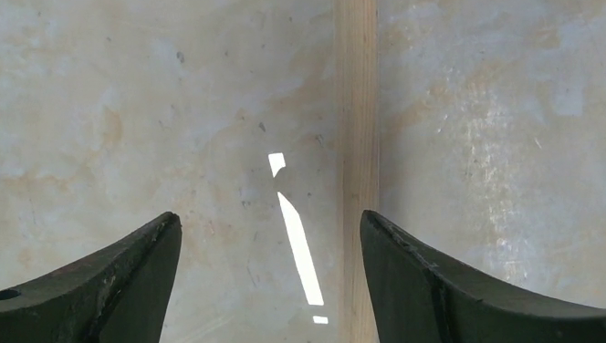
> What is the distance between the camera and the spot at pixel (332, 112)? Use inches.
7.4
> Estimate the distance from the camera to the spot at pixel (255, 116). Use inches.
7.8
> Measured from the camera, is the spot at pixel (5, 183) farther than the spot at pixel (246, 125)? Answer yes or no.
yes
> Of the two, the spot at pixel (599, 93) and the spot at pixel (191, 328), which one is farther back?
spot at pixel (191, 328)
